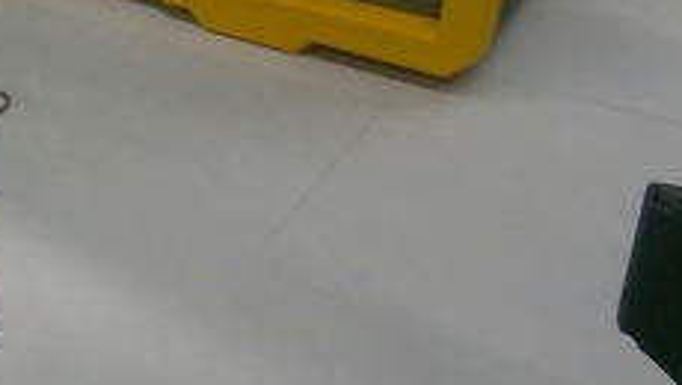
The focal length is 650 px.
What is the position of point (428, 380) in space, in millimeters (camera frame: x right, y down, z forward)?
(21, 48, 168)

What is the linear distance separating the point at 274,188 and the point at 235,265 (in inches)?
1.50

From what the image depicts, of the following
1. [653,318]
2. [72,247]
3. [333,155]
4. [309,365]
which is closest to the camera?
[653,318]

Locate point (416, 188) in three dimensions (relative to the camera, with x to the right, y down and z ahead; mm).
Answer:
(25, -2, 227)

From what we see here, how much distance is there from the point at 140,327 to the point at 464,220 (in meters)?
0.107

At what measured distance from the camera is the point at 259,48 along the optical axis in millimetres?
294

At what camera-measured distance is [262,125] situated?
248mm

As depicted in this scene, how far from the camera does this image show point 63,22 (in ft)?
0.998

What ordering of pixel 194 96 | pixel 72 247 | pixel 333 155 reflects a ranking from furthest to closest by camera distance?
1. pixel 194 96
2. pixel 333 155
3. pixel 72 247

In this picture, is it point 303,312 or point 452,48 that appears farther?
point 452,48

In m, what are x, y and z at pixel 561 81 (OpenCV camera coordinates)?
(0.092, -0.047, 0.287)

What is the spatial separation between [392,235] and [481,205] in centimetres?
3.5

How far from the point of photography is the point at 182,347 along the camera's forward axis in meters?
0.167

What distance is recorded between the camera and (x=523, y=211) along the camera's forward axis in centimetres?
22.1

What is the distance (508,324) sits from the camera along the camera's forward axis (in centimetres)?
18.4

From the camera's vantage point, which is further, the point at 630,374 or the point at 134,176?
the point at 134,176

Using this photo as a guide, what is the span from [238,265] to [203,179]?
43 millimetres

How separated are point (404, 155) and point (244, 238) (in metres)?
0.072

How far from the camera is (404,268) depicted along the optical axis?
19.7 cm

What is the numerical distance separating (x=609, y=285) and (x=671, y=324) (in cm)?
11.9

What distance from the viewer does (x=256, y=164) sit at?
0.753ft

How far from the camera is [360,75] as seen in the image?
282 mm
